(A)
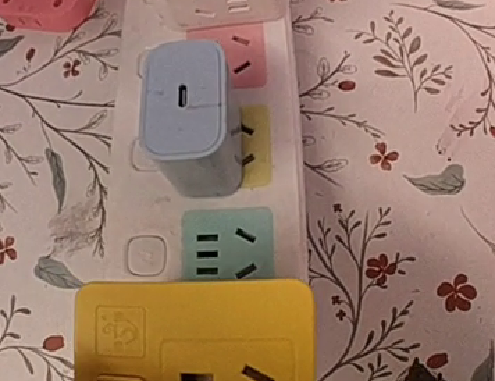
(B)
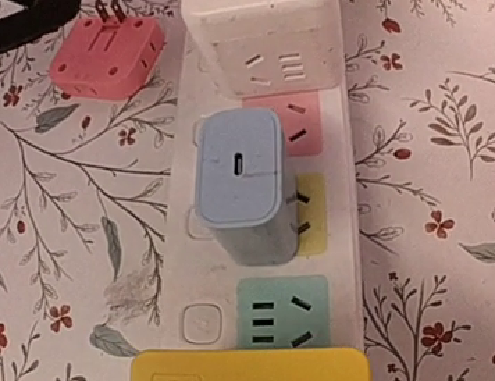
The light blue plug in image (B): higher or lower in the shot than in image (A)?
lower
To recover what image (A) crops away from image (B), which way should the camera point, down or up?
up
